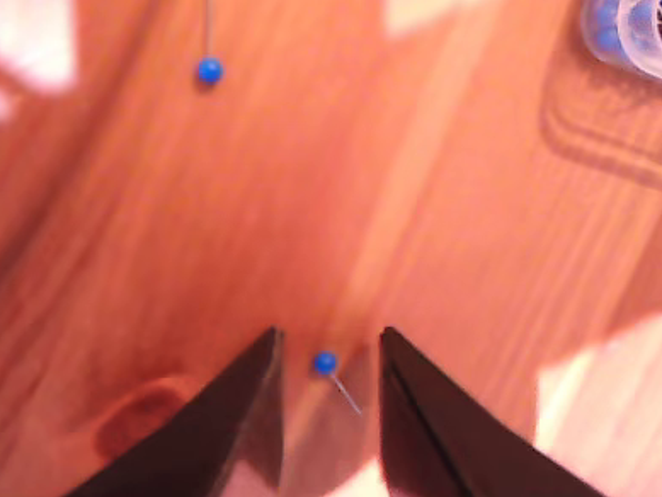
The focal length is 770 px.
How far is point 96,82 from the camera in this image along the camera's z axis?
0.381ft

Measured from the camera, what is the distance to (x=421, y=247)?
0.14 m

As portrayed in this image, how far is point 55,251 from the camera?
0.397 ft

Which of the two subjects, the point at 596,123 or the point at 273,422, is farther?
the point at 596,123

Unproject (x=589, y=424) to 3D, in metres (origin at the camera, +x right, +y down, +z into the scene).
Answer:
(0.050, 0.034, 0.154)

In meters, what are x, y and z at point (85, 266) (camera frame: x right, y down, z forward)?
(-0.039, 0.003, 0.123)

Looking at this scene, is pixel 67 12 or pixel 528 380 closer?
pixel 67 12

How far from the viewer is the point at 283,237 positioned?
5.10 inches

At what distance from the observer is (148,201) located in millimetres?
123

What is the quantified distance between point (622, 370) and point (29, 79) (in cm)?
11.9

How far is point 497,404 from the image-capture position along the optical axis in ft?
0.48

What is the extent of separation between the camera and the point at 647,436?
15.8 cm

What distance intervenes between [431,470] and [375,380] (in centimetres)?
4.6

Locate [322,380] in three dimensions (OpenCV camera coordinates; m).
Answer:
(-0.002, 0.023, 0.138)

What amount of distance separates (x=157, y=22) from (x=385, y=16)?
0.04 metres

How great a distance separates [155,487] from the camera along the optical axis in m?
0.08

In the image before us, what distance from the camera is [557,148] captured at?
0.14 m

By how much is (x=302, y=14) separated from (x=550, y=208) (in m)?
0.06

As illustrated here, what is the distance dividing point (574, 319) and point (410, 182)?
4.3 cm

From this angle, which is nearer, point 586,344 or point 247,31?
point 247,31

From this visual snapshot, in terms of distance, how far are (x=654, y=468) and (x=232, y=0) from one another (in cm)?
12.3
